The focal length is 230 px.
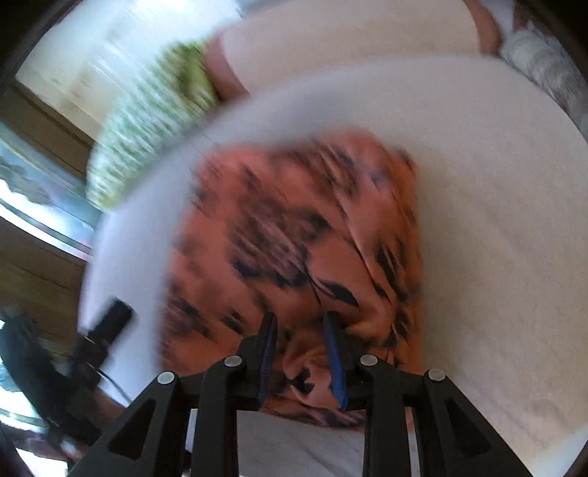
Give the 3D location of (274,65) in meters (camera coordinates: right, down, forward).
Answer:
(-0.050, -0.457, 0.404)

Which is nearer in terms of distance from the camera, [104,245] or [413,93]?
[413,93]

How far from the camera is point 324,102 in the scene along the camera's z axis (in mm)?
280

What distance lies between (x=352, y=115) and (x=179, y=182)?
1.008 feet

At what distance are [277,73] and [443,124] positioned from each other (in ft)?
1.440

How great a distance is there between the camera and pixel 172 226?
29.5 cm

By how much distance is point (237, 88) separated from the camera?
0.461 meters

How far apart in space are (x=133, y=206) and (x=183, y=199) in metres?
0.255

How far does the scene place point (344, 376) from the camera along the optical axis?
0.071 m

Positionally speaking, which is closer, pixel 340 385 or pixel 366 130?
pixel 340 385

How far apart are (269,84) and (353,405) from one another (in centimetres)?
61.6

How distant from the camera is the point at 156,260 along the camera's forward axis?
27.8 centimetres

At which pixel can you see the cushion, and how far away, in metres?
(147, 121), 0.400 metres

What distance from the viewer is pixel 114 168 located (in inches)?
17.64

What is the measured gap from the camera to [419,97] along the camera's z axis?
0.207m

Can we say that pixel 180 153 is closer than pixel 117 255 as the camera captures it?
No

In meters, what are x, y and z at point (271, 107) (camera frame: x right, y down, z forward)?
(-0.044, -0.266, 0.343)

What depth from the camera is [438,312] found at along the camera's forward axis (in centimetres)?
11.8
